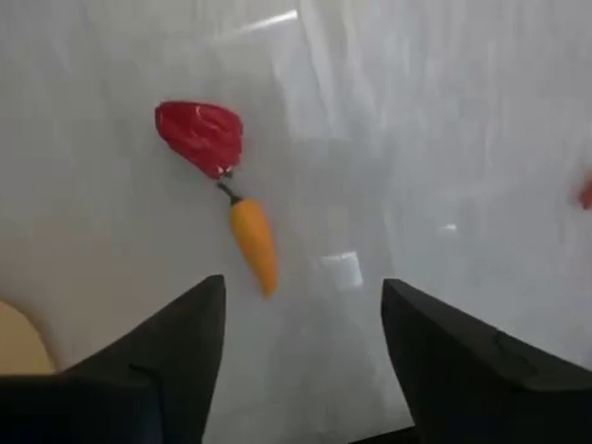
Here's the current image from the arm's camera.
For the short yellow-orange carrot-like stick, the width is 17 mm.
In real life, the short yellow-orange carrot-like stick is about 51 mm long.
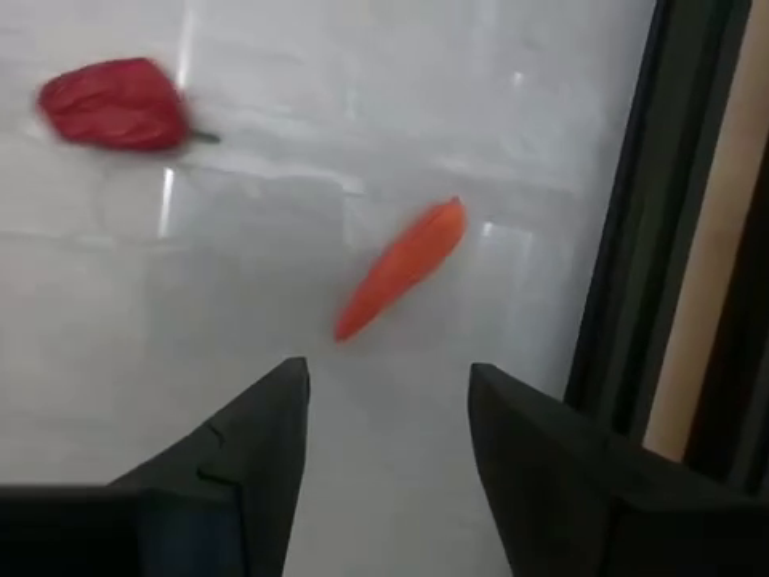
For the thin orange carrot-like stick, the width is 15 mm.
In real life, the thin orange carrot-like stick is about 59 mm long.
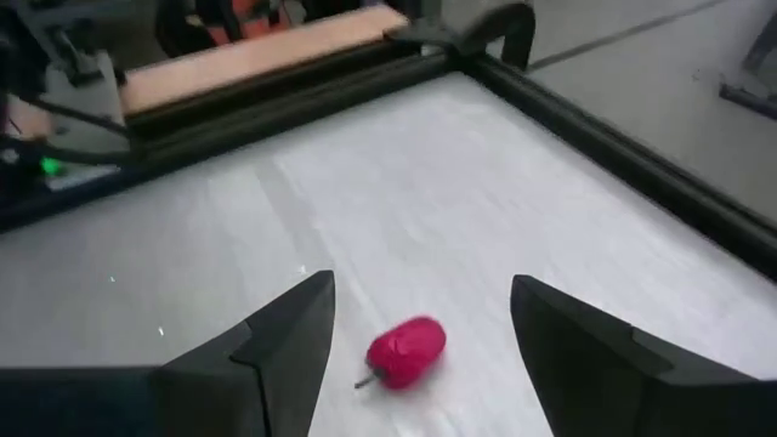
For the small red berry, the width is 27 mm.
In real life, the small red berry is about 49 mm long.
